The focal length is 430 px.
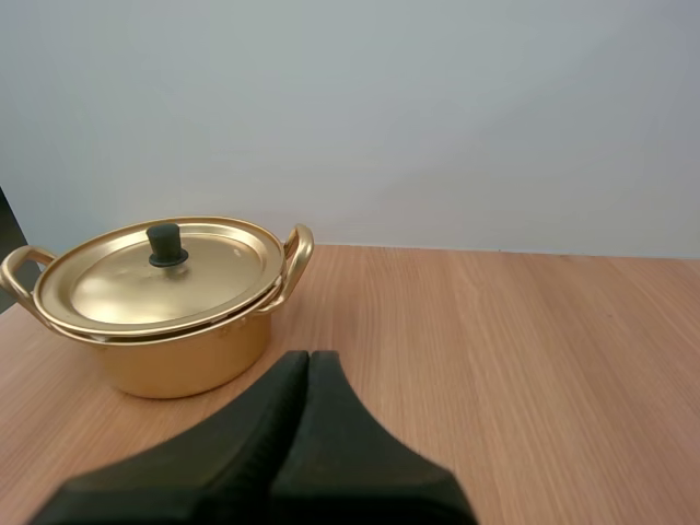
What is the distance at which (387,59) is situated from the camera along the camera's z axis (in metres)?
0.403

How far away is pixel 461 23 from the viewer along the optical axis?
0.384 m

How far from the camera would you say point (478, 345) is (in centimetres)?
34.4

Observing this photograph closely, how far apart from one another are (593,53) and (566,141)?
0.082 meters

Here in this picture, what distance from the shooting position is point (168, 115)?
44.5 cm

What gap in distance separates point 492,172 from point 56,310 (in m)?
0.400

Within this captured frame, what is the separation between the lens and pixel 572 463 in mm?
250

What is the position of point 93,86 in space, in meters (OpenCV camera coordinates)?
(-0.273, -0.181, 0.435)

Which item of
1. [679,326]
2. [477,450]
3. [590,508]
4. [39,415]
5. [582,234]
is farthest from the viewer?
[582,234]

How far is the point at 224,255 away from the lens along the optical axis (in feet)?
1.067

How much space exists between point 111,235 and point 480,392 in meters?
0.307

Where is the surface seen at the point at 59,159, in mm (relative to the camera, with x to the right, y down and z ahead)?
(-339, -117, 479)

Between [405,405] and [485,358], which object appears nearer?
[405,405]

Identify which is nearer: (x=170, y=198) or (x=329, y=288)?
(x=329, y=288)

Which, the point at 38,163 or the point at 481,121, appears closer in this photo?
the point at 481,121

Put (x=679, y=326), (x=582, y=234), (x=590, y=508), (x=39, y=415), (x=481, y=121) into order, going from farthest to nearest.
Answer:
1. (x=582, y=234)
2. (x=481, y=121)
3. (x=679, y=326)
4. (x=39, y=415)
5. (x=590, y=508)

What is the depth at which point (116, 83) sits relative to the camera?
432 millimetres

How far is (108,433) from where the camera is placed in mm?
270

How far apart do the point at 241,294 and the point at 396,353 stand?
0.130 metres

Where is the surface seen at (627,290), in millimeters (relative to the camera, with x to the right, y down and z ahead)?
(266, 28, 416)

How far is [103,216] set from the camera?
0.513 metres

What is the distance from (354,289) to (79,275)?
22.7 cm

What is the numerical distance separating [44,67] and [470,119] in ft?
1.430
